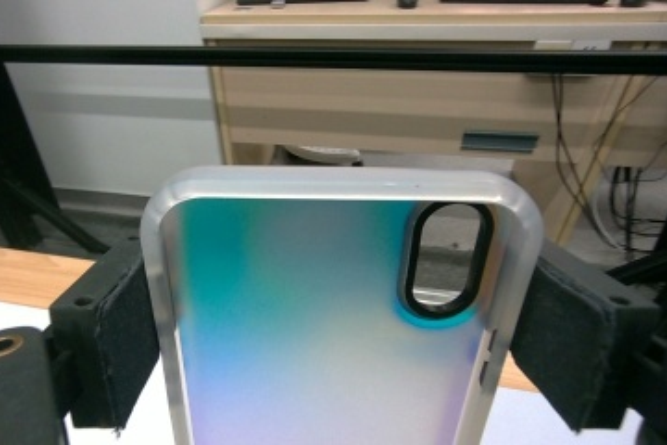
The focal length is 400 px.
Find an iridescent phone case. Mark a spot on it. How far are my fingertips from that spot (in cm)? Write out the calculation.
Where the fingertips would meet: pixel (323, 245), depth ≈ 11.2 cm
Iridescent phone case: pixel (314, 356), depth ≈ 8.4 cm
Forward = object depth − fingertip depth = 8.4 − 11.2 = -2.8 cm
Right of the fingertips ≈ -0.4 cm
Down from the fingertips ≈ 2.2 cm
Distance = √(forward² + right² + down²) = √((-2.8)² + (-0.4)² + 2.2²) = 3.6 cm
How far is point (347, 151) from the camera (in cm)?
184.0
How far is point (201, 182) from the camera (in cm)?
6.8
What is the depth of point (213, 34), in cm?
120.2
